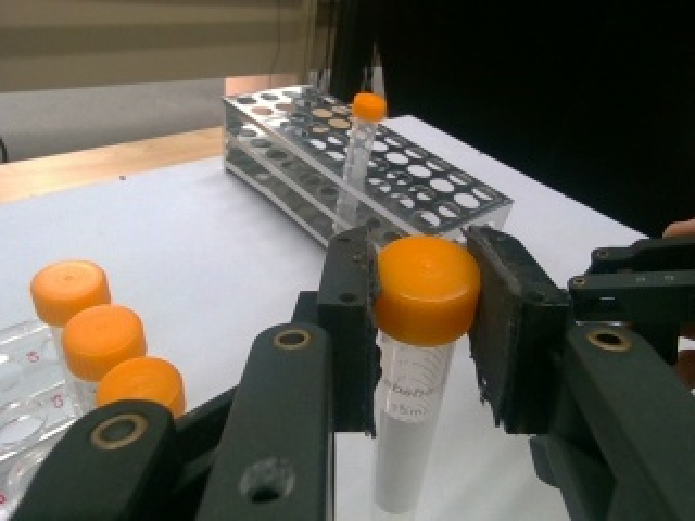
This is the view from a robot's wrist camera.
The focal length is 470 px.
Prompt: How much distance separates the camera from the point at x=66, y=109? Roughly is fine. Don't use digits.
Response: two hundred eight centimetres

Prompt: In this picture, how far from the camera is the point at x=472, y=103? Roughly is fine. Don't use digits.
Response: one hundred thirty-one centimetres

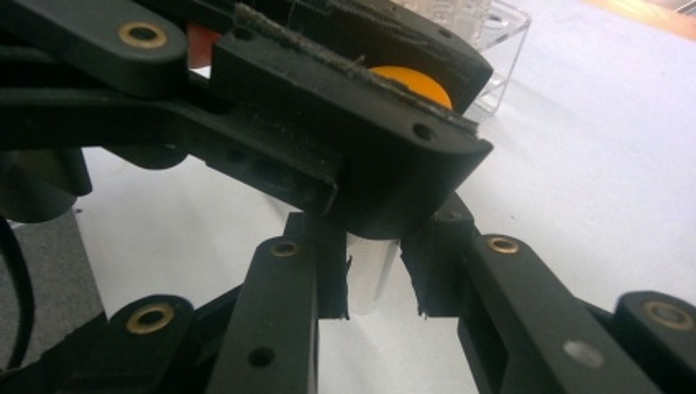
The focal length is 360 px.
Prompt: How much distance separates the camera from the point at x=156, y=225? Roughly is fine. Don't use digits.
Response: twenty-two centimetres

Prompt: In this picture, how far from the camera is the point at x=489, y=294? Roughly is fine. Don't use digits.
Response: six centimetres

